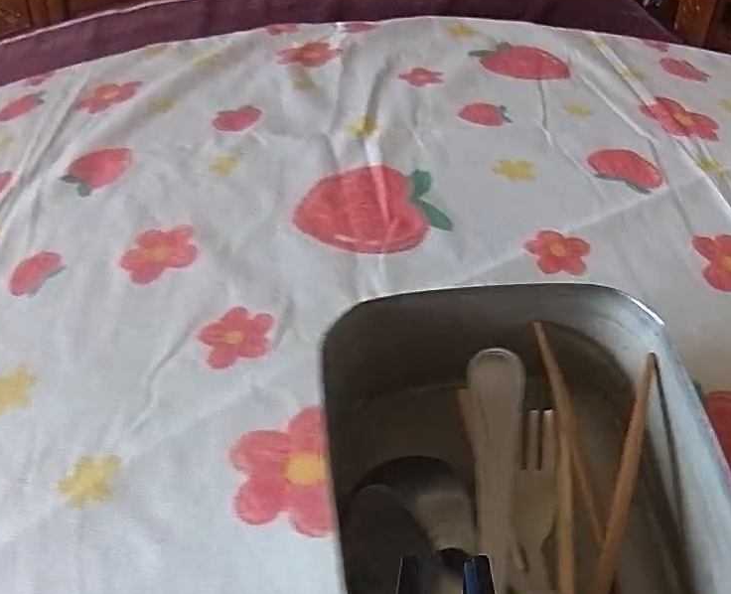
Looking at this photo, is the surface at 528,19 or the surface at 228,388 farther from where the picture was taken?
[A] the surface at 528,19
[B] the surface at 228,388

[A] the surface at 528,19

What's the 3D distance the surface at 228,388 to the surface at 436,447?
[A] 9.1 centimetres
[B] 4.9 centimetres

[A] 9.1 centimetres

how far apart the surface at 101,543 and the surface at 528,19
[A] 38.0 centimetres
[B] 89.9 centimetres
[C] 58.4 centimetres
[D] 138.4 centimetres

[B] 89.9 centimetres

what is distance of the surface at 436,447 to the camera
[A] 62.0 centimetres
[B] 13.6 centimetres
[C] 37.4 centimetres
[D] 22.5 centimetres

[D] 22.5 centimetres

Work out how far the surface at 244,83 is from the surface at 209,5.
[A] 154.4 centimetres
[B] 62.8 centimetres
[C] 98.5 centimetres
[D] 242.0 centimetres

[B] 62.8 centimetres

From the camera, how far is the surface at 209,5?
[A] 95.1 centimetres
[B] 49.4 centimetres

[A] 95.1 centimetres

